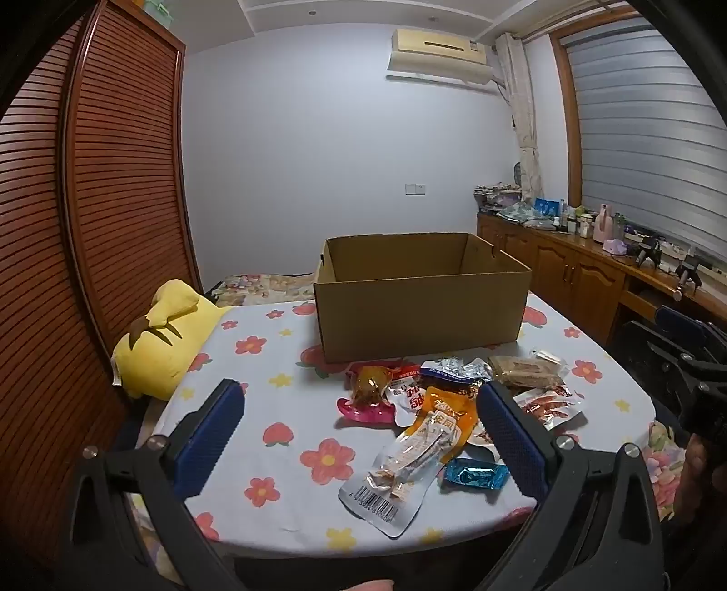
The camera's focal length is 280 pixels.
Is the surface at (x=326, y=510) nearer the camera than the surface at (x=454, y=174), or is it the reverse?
the surface at (x=326, y=510)
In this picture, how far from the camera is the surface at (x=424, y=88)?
around 69.5 inches
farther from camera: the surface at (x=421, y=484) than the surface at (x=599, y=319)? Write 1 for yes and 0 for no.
0
